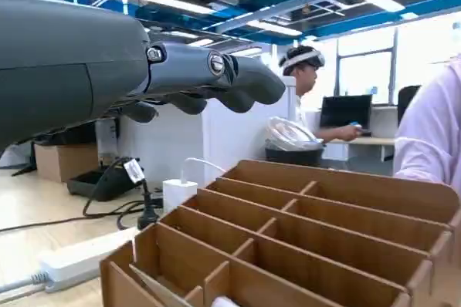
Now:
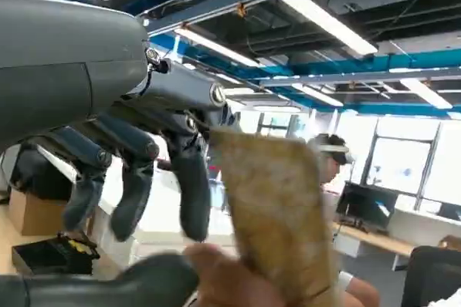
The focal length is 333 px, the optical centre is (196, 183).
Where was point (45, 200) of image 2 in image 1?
[75, 146]
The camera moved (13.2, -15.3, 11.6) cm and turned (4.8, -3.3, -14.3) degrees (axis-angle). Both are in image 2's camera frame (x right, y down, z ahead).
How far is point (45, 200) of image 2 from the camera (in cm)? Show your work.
In image 1: (75, 146)
Lens distortion: small
With the camera's turn undone = (75, 146) rotated by (-4.8, 3.3, 14.3) degrees = (106, 149)
Shift in x = 106 - 45 = 61 px
Pixels from centre = 106 - 196 = -90 px
Depth = (focal length * move right - pixels from centre * move ahead) / shift = (333 * 13.2 - (-90) * 11.6) / 61 = (4395.6 - (-1044)) / 61 = 5439.6 / 61 = 89.2 cm
